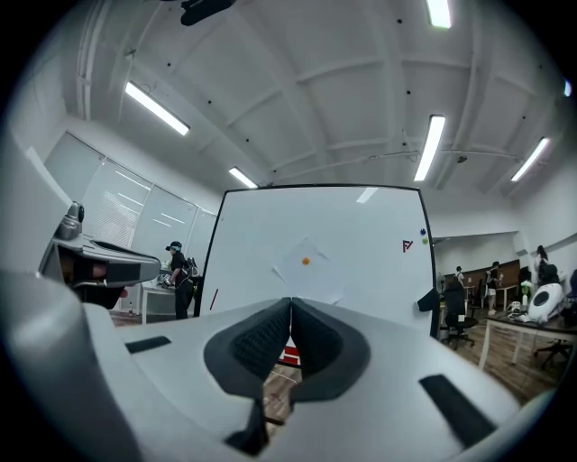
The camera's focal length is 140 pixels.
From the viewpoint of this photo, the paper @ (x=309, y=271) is 0.60 m away.
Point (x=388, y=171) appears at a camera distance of 2.85 m.
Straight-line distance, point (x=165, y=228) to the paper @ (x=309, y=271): 3.25 m.
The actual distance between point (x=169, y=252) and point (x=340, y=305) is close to 3.35 m.
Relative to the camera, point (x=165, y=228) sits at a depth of 2.32 m.
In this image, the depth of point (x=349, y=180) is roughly 3.48 m.
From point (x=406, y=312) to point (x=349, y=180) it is 3.70 m.
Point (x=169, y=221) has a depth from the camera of 2.39 m.
